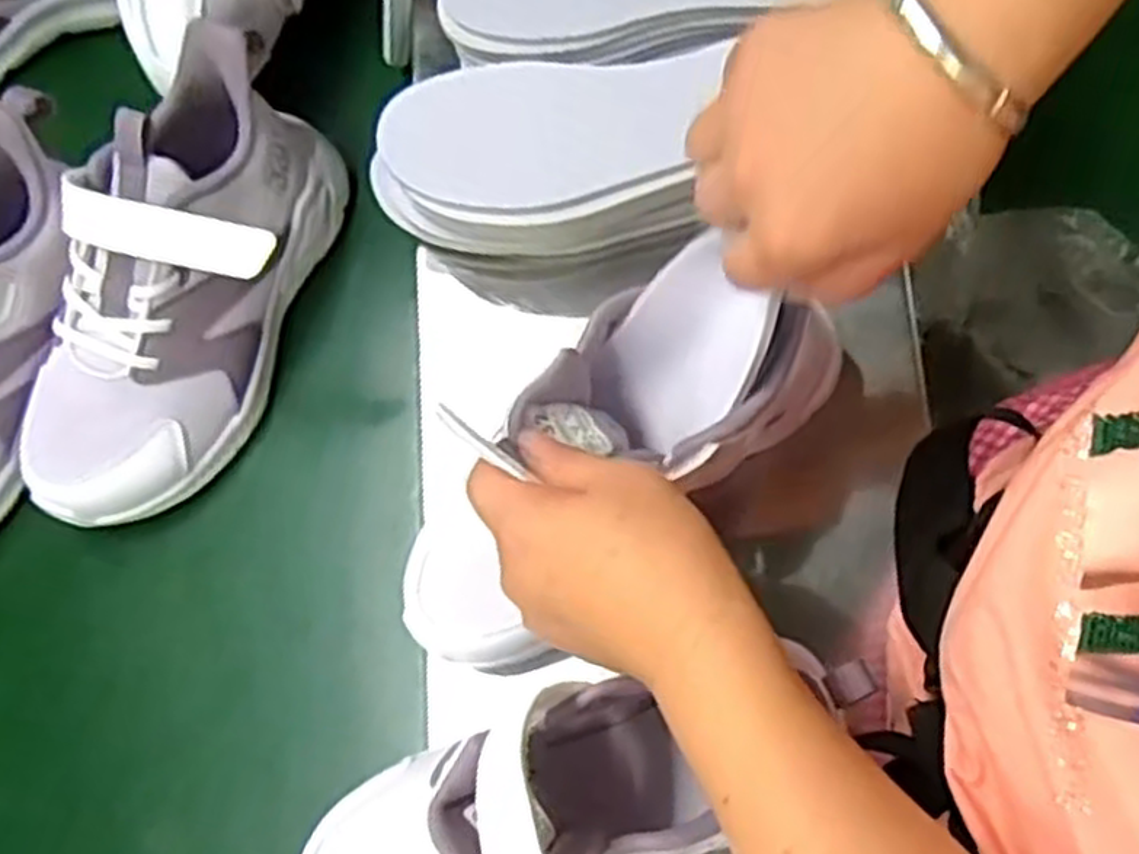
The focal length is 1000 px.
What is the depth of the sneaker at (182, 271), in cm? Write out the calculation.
Opposite edges: (243, 34), (41, 509)
Real size across the line of sight ≈ 23.2 cm
Size in the image = √((243 − 41)² + (509 − 34)²) = 516 px
Depth = focal length × real size / size in the image = 1000 × 23.2 / 516 = 45.0 cm
